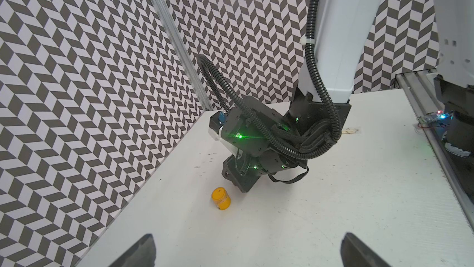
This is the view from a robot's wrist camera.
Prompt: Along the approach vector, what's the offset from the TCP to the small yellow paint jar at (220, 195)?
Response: Something like 232 mm.

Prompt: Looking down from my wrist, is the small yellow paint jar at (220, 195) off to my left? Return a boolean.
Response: true

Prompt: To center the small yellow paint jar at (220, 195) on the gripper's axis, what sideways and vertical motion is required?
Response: You'd move 40 mm left and 200 mm down.

